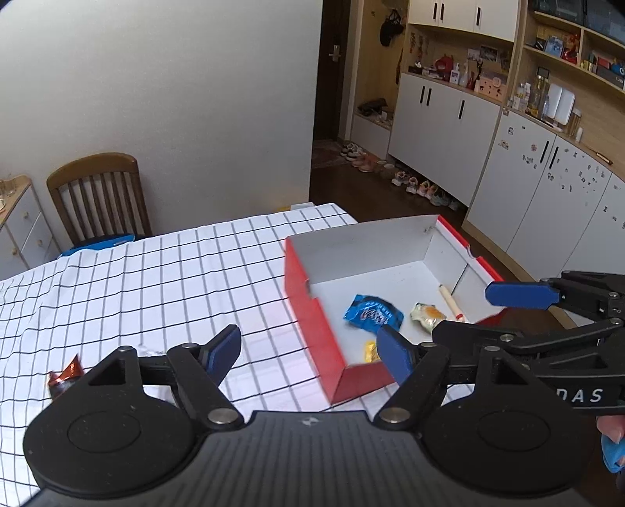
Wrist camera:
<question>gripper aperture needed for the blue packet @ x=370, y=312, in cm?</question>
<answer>My estimate is 5 centimetres.</answer>
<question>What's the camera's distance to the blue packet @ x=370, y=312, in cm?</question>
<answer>Approximately 36 centimetres.</answer>
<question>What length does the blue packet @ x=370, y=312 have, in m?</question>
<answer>I'd guess 0.07 metres.</answer>
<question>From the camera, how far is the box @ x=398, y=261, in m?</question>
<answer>About 0.47 metres.</answer>
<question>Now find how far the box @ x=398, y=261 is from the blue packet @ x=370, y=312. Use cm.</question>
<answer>Around 14 centimetres, point to point.</answer>
